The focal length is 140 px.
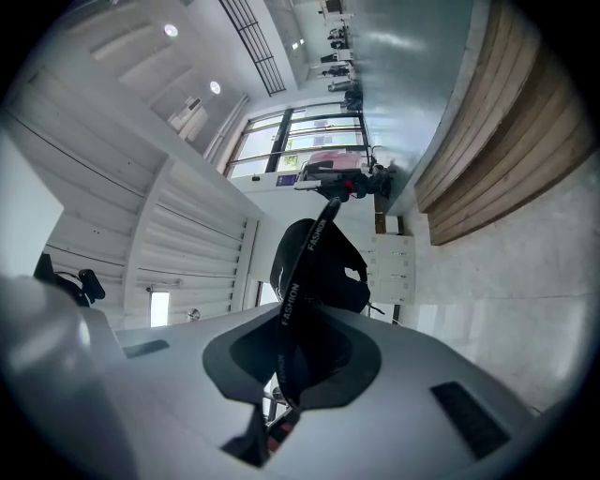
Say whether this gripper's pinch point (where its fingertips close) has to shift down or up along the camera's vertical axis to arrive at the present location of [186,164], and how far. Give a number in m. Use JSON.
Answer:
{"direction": "up", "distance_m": 0.865}

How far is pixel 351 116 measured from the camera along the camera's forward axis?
3558mm

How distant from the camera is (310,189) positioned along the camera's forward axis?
7.242 feet

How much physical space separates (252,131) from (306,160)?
3083 millimetres

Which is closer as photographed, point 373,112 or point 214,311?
point 214,311

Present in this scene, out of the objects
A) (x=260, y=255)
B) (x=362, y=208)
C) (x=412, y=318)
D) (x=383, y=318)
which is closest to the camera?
(x=412, y=318)

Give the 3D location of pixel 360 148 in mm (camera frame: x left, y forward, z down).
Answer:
(-1658, 3148, -2247)

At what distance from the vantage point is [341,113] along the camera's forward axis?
3654 millimetres

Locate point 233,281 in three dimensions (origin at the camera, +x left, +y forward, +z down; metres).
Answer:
(1.229, 2.607, 0.911)

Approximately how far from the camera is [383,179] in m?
1.821

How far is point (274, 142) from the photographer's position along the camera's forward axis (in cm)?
392.6

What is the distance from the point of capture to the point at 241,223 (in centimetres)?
274.6

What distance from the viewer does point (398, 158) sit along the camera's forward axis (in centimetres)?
151.0

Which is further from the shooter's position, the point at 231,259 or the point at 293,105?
the point at 293,105

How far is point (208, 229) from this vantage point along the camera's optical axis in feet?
6.518

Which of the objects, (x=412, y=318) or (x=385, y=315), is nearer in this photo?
(x=412, y=318)

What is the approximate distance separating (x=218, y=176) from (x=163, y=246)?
1.167 m

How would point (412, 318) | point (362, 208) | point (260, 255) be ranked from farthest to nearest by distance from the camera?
point (260, 255) > point (362, 208) > point (412, 318)

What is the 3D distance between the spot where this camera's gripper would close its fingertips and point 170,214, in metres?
2.011

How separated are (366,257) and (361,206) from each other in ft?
3.596

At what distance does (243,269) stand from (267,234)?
846 mm

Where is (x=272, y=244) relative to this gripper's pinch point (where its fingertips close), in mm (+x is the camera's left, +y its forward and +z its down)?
(459, 2641, 114)

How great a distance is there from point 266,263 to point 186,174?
197.3 cm

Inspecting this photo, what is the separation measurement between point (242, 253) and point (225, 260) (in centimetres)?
42.4

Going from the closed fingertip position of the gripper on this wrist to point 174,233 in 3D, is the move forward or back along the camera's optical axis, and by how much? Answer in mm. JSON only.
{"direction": "forward", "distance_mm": 1358}

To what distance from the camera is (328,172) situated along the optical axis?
7.109ft

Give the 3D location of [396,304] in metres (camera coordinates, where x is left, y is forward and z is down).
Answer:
(-1.249, 1.461, 0.858)
